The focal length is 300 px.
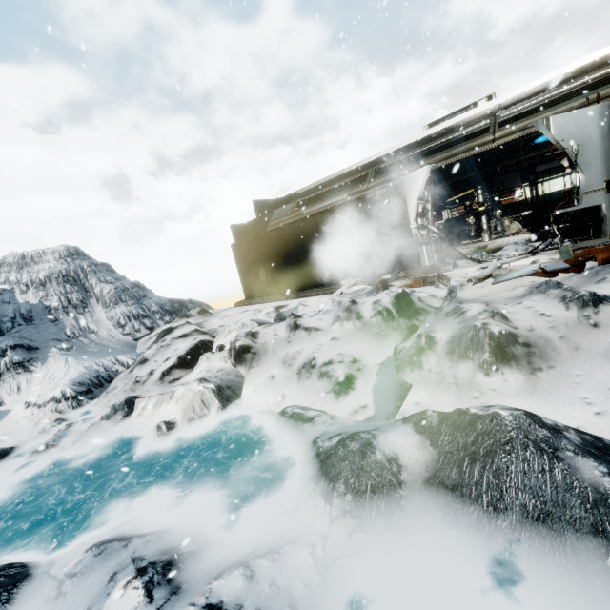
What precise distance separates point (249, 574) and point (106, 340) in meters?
12.0

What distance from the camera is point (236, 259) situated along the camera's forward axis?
14477mm

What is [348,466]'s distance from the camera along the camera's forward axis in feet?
10.3

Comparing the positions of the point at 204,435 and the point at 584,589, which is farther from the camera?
the point at 204,435

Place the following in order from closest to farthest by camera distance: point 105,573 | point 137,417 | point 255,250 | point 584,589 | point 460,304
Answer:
point 584,589 → point 105,573 → point 460,304 → point 137,417 → point 255,250

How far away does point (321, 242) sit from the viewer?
11125mm

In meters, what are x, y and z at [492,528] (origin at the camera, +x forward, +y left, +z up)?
(2.38, -1.46, -1.74)

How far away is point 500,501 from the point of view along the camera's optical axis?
2.43 meters

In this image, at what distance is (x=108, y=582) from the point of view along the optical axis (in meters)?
2.64

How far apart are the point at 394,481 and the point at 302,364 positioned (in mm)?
2949

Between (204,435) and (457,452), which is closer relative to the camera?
(457,452)

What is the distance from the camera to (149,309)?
547 inches

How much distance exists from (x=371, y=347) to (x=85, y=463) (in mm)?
5400

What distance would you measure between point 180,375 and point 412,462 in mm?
5971

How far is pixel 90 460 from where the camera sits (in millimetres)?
5336

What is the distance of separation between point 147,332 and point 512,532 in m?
13.4

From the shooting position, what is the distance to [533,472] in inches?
94.7

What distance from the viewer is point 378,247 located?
10.0 metres

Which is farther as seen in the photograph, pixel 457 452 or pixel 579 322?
pixel 579 322

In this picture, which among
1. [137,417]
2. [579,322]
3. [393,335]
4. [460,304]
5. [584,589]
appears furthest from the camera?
[137,417]

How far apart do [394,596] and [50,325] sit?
1430cm

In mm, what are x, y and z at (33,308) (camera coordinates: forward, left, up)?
(12320, 10954, -135)

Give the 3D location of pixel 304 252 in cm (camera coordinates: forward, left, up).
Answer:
(1175, 2, 204)
